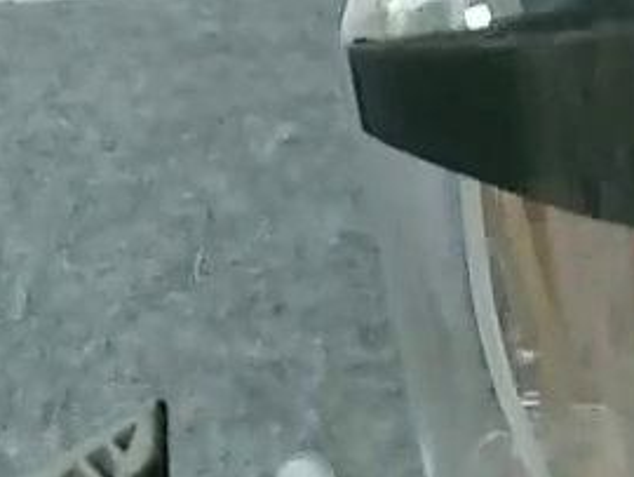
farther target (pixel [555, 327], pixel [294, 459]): pixel [294, 459]
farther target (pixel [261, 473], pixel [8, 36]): pixel [8, 36]
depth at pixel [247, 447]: 0.284 m
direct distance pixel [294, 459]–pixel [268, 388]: 0.026 m
